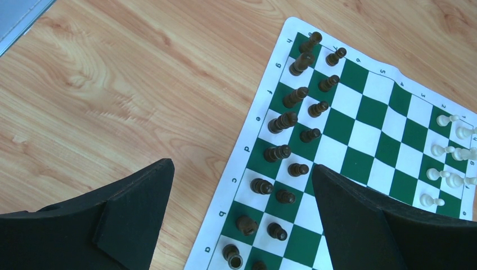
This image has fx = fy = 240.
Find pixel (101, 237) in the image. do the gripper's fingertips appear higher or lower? higher
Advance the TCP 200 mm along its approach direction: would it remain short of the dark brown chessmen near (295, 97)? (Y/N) N
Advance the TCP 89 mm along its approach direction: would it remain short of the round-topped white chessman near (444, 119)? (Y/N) Y
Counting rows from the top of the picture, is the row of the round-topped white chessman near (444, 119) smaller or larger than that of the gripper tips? smaller
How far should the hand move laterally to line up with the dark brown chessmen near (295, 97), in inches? right 2 in
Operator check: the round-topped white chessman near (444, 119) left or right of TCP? right
